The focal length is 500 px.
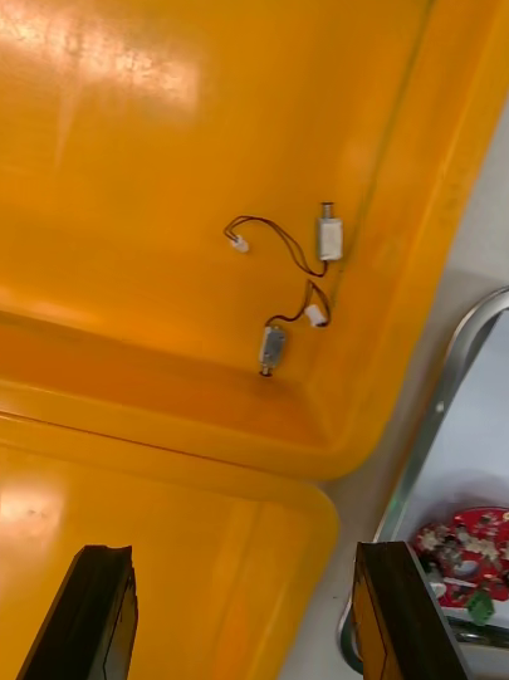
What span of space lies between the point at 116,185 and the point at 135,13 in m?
0.08

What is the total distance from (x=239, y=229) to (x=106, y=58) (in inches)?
3.93

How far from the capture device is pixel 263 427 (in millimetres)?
222

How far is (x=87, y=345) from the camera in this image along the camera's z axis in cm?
25.0

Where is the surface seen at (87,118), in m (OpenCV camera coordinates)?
(-0.080, -0.105, 0.230)

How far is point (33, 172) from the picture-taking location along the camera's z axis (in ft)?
0.77

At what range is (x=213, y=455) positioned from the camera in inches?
8.43

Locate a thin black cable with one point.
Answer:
(282,233)

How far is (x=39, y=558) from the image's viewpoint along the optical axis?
297 millimetres

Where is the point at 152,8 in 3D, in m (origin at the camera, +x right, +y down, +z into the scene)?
(-0.046, -0.151, 0.219)

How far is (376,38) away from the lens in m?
0.23

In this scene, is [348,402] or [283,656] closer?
[348,402]

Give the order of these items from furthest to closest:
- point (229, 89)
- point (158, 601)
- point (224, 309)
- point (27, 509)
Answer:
point (158, 601) → point (27, 509) → point (224, 309) → point (229, 89)

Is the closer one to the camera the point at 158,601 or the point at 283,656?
the point at 283,656

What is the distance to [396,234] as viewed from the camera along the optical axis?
0.21 meters

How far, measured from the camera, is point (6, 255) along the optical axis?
9.68 inches

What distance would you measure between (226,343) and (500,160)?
17.3cm

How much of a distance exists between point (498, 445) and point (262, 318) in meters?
0.17
